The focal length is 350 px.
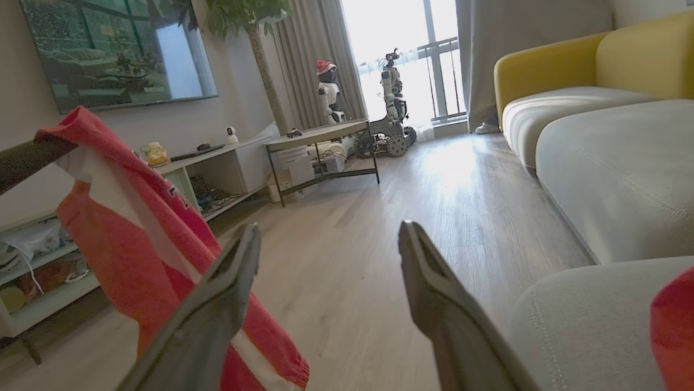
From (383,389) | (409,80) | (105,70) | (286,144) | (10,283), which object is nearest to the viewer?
(383,389)

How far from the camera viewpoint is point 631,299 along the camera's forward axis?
397 mm

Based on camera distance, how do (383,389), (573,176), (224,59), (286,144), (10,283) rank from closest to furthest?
1. (383,389)
2. (573,176)
3. (10,283)
4. (286,144)
5. (224,59)

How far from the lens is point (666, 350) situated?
26.2cm

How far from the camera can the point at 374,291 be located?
3.908 ft

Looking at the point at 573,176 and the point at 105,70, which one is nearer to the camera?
the point at 573,176

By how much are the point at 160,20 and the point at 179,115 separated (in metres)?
0.629

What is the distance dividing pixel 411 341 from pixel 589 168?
64.9 cm

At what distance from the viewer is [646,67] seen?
1.675m

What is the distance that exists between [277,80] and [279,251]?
215.4 centimetres

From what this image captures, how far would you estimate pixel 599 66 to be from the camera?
2.264m

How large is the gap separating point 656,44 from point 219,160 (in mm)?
2409

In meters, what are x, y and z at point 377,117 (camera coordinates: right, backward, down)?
(0.328, -3.787, -0.849)

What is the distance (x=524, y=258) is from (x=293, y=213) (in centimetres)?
143.9

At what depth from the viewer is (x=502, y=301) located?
1.001 metres

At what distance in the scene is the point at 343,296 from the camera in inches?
47.05

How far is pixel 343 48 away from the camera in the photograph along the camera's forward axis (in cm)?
362.0

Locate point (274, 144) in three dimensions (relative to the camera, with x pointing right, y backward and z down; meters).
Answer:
(-0.494, -2.326, -0.342)

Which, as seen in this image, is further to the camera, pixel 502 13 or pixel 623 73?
pixel 502 13

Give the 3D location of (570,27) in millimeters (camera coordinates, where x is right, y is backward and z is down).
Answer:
(1829, -2863, -1374)

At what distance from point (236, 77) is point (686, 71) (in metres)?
2.827

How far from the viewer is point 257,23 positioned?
2830mm
